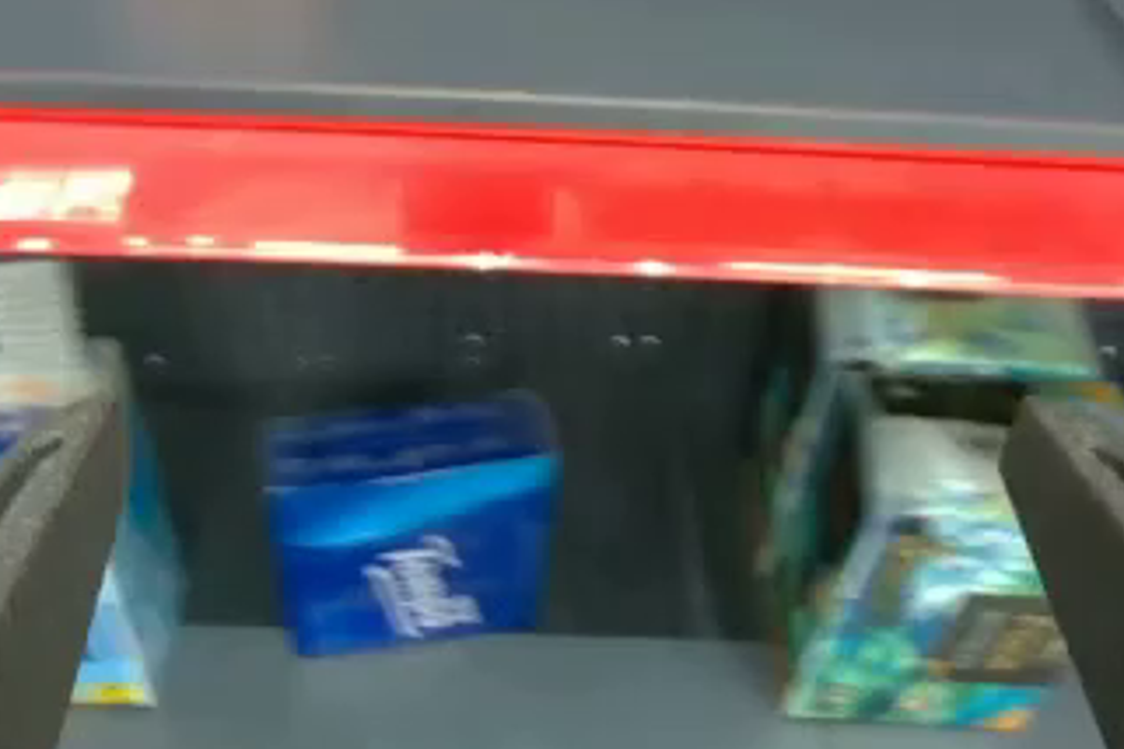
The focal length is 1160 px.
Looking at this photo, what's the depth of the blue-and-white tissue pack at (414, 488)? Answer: 0.588 meters
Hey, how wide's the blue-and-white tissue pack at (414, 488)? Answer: 0.146 meters
